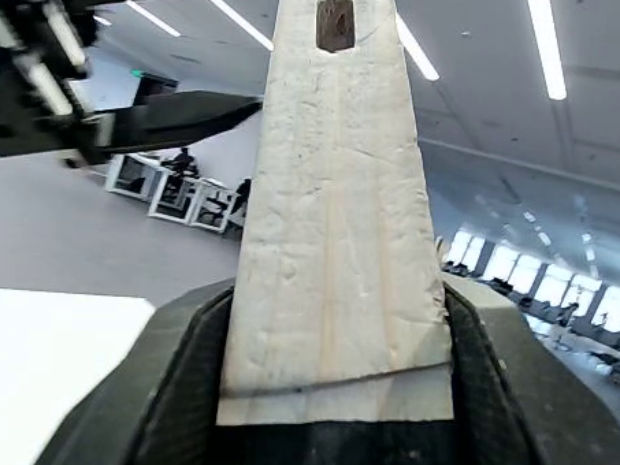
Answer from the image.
The spot at pixel x=445, y=300 is at a depth of 7.9 centimetres.
Measured from the camera, the farther of the spot at pixel x=134, y=301 and the spot at pixel x=151, y=337 is the spot at pixel x=134, y=301.
The spot at pixel x=6, y=101 lies at roughly 15.2 centimetres from the camera.
In the real scene, the spot at pixel x=163, y=384 and the spot at pixel x=6, y=101 are separated by 14.1 centimetres, point to point.
The spot at pixel x=163, y=384 sits 5.9 centimetres from the camera.
